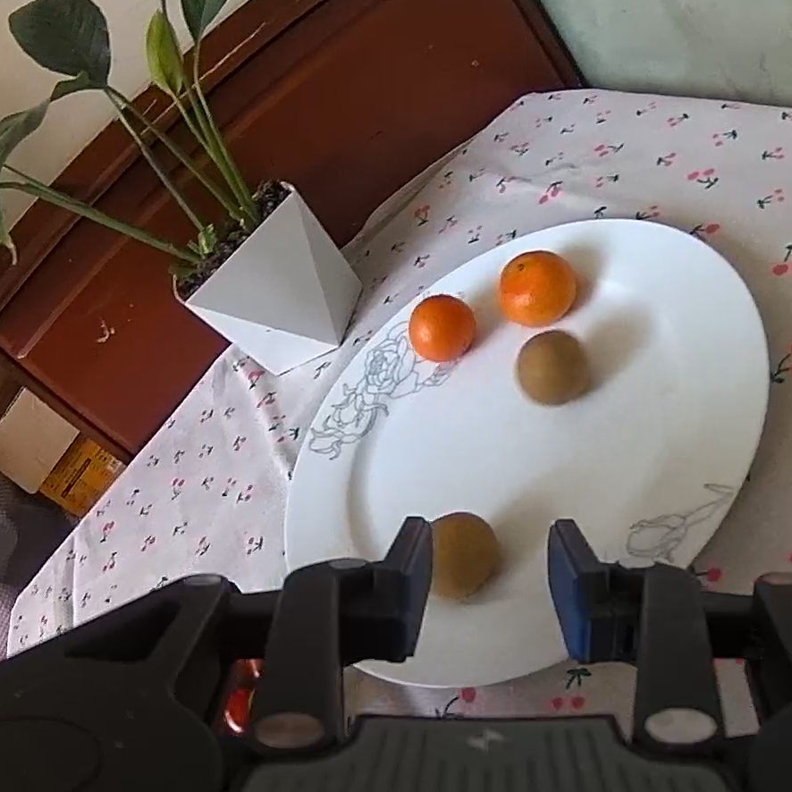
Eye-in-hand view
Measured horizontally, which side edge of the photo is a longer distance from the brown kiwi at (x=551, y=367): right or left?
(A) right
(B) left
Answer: B
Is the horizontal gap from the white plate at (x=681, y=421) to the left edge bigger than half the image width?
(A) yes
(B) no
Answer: A
